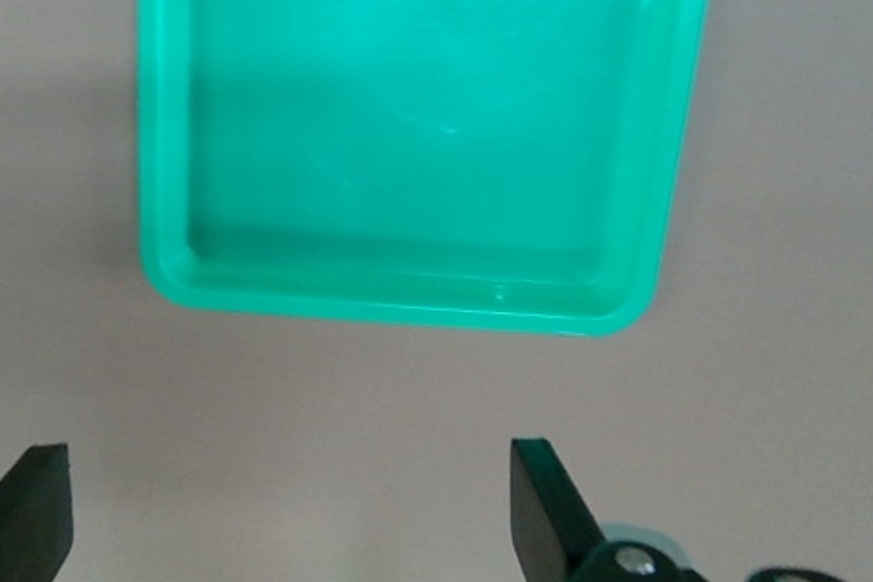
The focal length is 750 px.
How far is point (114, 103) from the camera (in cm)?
48.4
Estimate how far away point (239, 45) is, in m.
0.472
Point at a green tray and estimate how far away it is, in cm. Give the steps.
Location: (415, 101)
Edge pixels: (141, 92), (683, 127)
Span in the image = sqrt((683 - 141)^2 + (127 - 92)^2) = 543 px
True span: about 33.1 cm
Depth = focal length * true span / span in the image = 750 * 33.1 / 543 = 45.7 cm
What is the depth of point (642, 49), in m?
0.459
